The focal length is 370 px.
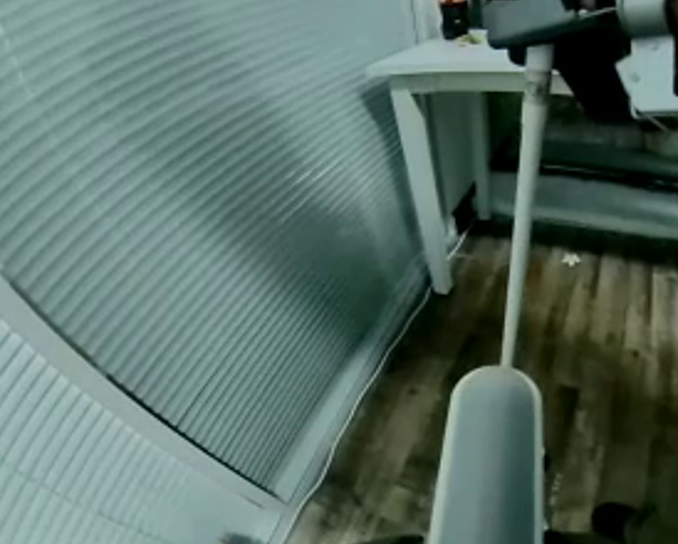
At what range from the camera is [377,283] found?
1130mm

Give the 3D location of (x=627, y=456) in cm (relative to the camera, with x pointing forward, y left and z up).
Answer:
(61.3, -65.4, -41.8)

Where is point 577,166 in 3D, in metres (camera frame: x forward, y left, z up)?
(1.534, -1.066, 0.557)

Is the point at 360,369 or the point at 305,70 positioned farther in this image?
the point at 360,369

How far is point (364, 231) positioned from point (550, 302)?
0.629 metres

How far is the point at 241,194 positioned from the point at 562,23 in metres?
0.610

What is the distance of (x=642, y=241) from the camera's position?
1.150m

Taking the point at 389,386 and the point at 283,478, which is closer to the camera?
the point at 283,478

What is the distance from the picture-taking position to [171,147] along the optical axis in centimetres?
60.9

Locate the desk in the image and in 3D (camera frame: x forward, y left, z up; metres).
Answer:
(436,63), at (0.784, -0.181, 0.463)

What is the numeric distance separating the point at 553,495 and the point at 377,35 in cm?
122.7

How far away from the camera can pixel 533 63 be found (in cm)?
24.9

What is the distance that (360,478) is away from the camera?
2.799 ft

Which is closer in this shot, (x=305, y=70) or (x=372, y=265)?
(x=305, y=70)

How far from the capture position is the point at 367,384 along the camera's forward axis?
1.067 metres

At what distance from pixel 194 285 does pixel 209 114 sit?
0.919 ft

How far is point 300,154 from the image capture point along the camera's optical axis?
836 mm

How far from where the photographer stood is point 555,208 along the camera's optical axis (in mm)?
1340
